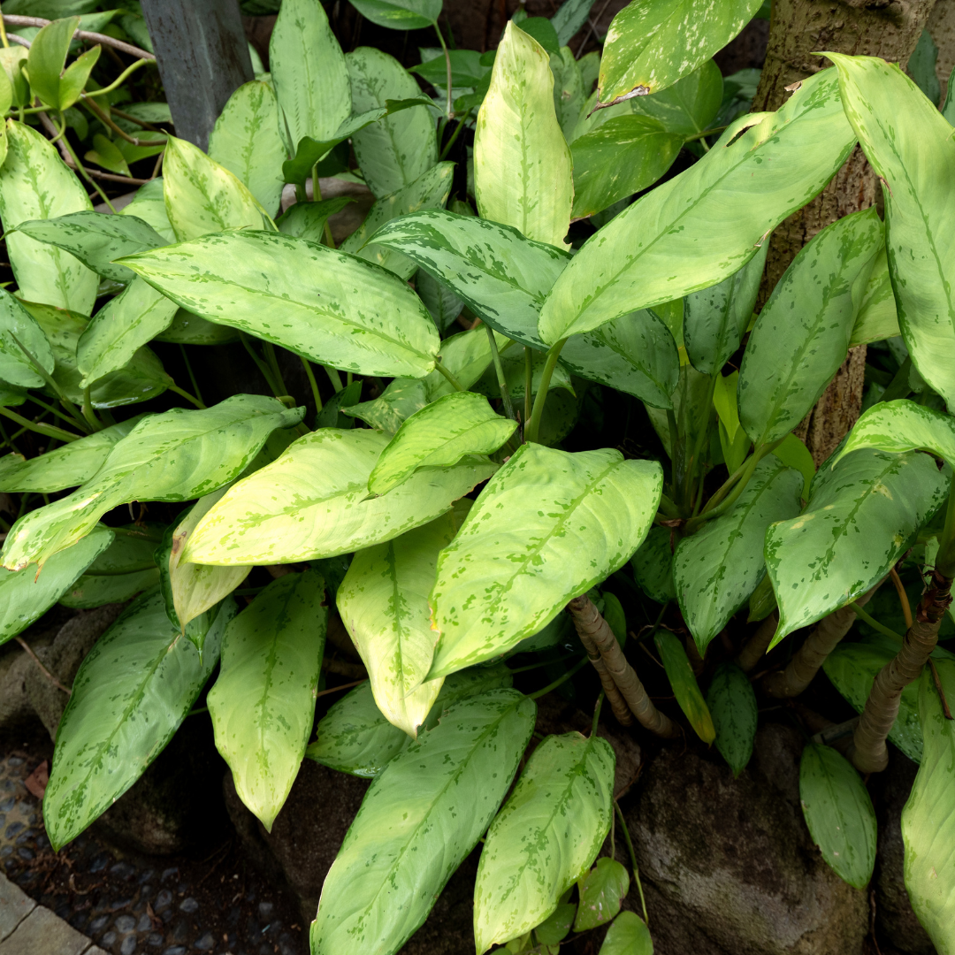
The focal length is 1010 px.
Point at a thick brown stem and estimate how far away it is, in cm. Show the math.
Location: (897, 679)
Edge pixels: (858, 768), (945, 577)
Size in the image = sqrt((945 - 858)^2 + (768 - 577)^2) = 210 px
Actual size ≈ 15.7 cm
Depth = focal length * actual size / size in the image = 1010 * 15.7 / 210 = 75.5 cm
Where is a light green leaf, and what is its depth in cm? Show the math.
Location: (298, 298)
Edge pixels: (123, 261), (439, 344)
Size in the image = sqrt((439 - 123)^2 + (344 - 261)^2) = 327 px
Actual size ≈ 21.9 cm
Depth = focal length * actual size / size in the image = 1010 * 21.9 / 327 = 67.6 cm
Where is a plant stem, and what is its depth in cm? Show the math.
Location: (544, 391)
Edge pixels: (528, 440), (561, 338)
Size in the image = sqrt((561 - 528)^2 + (440 - 338)^2) = 107 px
Actual size ≈ 7.4 cm
Depth = focal length * actual size / size in the image = 1010 * 7.4 / 107 = 69.9 cm
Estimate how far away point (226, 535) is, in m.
0.64
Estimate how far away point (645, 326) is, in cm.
76.3
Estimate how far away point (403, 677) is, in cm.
68.0
